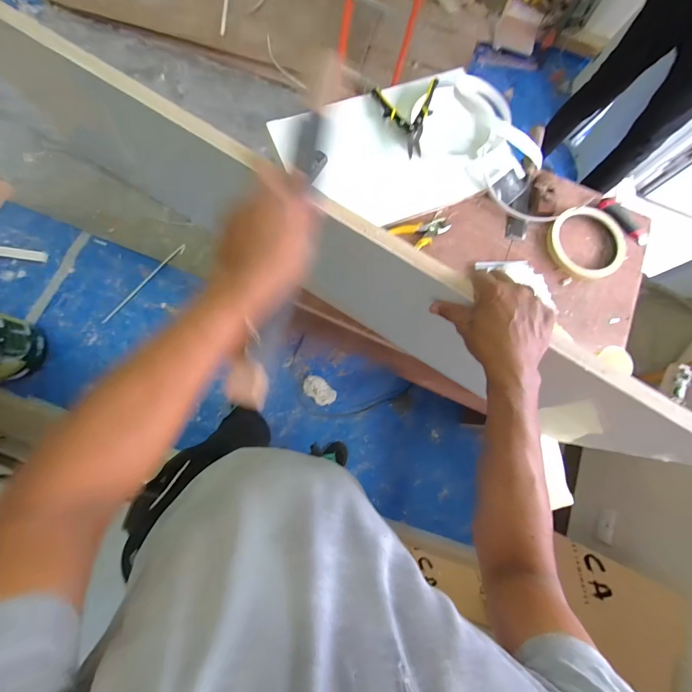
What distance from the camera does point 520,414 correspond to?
331mm

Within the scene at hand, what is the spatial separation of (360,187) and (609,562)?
1.34 metres

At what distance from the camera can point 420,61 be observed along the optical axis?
185.3 cm

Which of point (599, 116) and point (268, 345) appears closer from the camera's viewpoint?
point (268, 345)

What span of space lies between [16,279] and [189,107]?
50.25 inches

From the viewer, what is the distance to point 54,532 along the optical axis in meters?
0.23

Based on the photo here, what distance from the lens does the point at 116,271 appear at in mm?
1539

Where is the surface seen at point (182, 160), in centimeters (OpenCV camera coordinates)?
(-88.9, -101.0, 171.9)

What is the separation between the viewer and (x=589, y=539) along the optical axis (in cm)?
119.2

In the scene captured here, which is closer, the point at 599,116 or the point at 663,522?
the point at 663,522

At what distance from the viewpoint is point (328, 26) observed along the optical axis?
1.68m

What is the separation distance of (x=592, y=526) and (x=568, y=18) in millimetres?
2722

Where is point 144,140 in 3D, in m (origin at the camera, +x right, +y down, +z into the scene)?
(-1.009, -1.033, 1.584)

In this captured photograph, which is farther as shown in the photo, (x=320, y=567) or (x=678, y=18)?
(x=678, y=18)

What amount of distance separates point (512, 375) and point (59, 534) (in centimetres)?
41.2

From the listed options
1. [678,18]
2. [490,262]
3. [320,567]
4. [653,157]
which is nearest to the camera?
[320,567]

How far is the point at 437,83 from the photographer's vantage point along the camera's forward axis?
2.647 ft

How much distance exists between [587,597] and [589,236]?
3.658ft

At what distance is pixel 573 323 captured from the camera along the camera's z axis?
764 mm

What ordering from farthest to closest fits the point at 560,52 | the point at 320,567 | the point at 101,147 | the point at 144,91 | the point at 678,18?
the point at 560,52
the point at 101,147
the point at 678,18
the point at 144,91
the point at 320,567

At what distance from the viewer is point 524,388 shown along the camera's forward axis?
330 mm

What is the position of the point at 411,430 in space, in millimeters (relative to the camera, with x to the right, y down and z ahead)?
(303, 389, 1456)

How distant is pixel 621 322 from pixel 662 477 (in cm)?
57.9
